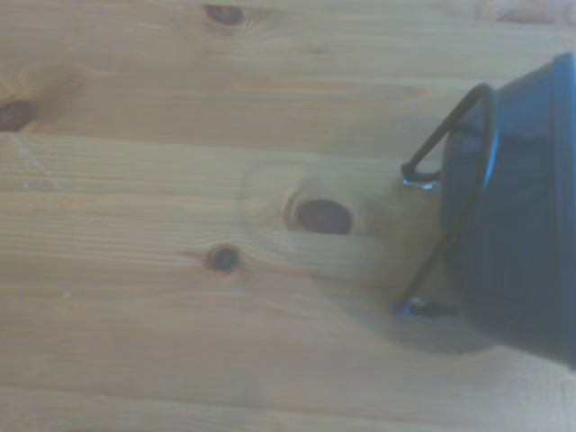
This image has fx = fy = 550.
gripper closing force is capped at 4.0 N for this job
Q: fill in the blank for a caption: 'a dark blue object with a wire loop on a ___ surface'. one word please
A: wooden
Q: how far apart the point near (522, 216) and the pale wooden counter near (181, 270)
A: Just about 17.7 cm.
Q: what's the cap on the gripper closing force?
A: 4.0 N
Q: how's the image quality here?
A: it's a bit soft and hazy, with low detail.
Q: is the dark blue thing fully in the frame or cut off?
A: cut off at the right edge
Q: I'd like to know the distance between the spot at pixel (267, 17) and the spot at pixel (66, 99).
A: It's about 13.0 cm.
